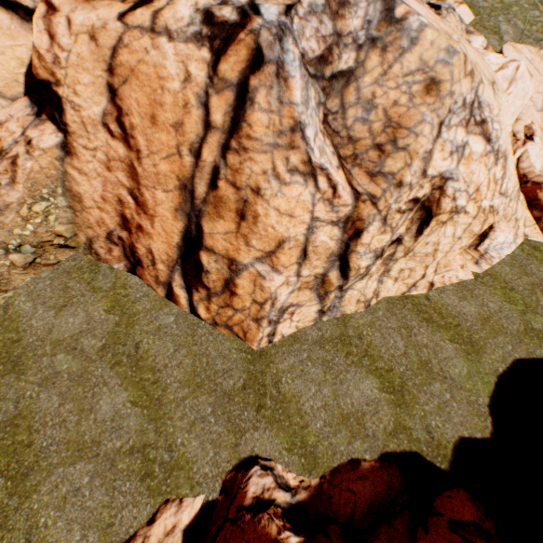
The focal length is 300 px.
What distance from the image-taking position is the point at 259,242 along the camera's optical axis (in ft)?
26.1

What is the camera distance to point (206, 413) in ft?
26.7

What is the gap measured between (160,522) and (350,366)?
19.4 feet

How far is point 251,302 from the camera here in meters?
8.77

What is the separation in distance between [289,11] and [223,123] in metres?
2.75

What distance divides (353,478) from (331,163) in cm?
774

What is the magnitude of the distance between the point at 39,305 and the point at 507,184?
15089 mm

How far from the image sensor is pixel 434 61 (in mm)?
6787

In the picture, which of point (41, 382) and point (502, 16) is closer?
point (41, 382)

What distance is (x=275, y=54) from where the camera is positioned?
20.5 ft

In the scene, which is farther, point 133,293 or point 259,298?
point 133,293

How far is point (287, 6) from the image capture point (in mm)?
6515

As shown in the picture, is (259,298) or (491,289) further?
(491,289)

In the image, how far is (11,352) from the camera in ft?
28.9

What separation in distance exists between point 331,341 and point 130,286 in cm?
674

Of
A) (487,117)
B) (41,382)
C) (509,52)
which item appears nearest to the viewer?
(487,117)

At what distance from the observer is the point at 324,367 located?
8.88 metres

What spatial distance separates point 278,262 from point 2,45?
11233 mm

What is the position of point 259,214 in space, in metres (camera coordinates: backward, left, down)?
(-7.64, 0.30, -1.47)

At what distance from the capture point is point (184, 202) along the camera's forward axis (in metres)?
8.18

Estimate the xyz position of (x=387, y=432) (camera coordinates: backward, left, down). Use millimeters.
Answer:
(-8022, -3151, 4337)

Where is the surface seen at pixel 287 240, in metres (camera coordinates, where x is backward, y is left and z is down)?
(-7.76, -0.42, -0.81)

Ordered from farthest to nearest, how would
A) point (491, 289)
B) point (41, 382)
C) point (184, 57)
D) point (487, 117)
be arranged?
1. point (491, 289)
2. point (41, 382)
3. point (487, 117)
4. point (184, 57)
